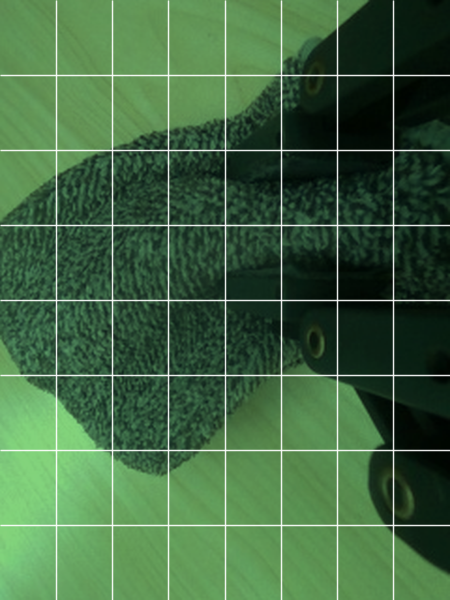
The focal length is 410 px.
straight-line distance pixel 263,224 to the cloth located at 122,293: 1.3 in
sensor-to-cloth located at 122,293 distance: 3.5 in
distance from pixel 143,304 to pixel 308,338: 1.5 in
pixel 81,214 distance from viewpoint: 3.7 in
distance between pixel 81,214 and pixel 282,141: 2.0 in
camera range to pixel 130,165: 3.6 in
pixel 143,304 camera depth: 3.6 in
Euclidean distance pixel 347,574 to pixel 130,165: 5.5 in
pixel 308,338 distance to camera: 2.9 in
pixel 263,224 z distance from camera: 3.2 in
